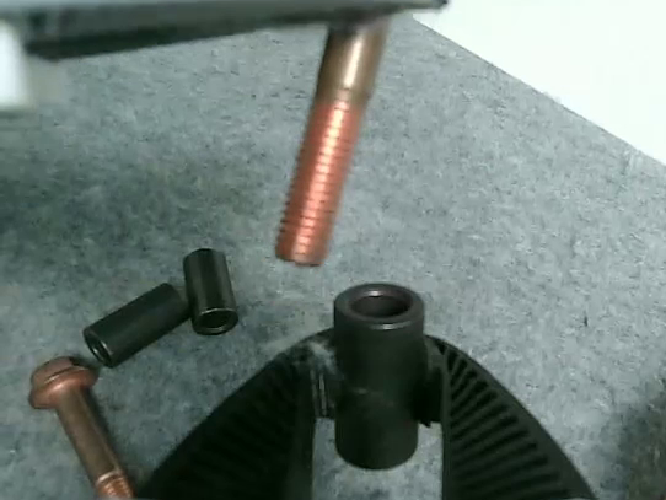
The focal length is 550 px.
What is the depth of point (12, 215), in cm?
24.0
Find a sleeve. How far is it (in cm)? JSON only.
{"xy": [379, 380], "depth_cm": 11.1}
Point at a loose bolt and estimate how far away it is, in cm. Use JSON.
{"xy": [78, 428], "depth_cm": 17.9}
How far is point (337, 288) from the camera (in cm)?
25.9
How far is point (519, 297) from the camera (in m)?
0.286
